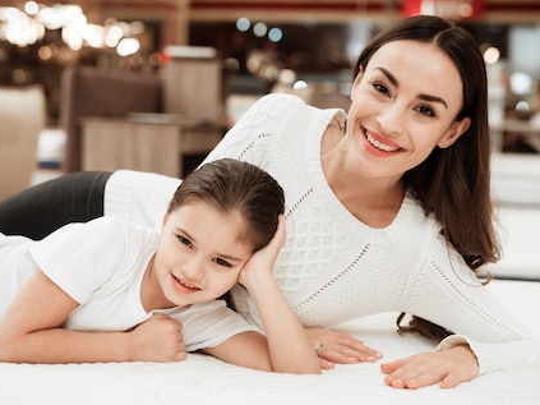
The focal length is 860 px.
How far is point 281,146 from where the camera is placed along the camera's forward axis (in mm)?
1795

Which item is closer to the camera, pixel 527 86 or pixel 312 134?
pixel 312 134

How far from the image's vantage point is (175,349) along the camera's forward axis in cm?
153

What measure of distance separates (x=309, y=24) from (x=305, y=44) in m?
0.28

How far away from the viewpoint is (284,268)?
5.65 ft

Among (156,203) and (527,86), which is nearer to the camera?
(156,203)

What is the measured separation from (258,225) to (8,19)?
20.8 ft

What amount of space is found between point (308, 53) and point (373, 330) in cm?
1099

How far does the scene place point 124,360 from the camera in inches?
59.7

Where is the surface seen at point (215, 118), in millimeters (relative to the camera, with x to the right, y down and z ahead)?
(-342, -525, 5358)

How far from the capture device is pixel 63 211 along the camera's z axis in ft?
6.89

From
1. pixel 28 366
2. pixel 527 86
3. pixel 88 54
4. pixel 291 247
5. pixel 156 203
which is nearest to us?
pixel 28 366

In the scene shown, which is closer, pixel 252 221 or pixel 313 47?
pixel 252 221

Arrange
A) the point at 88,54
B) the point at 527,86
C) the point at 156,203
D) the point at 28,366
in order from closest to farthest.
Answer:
the point at 28,366
the point at 156,203
the point at 88,54
the point at 527,86

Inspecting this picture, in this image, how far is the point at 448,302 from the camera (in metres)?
1.69

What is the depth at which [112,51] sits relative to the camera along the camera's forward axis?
1011 centimetres

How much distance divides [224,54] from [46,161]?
7.56 metres

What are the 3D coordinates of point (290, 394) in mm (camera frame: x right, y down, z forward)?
(32, 304, 1359)

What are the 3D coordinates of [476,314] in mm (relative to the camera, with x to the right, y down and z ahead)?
(402, 218, 1666)

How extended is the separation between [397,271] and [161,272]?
49 centimetres

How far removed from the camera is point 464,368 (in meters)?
1.52

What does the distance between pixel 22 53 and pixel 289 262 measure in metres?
6.53

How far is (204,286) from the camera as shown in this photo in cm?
146
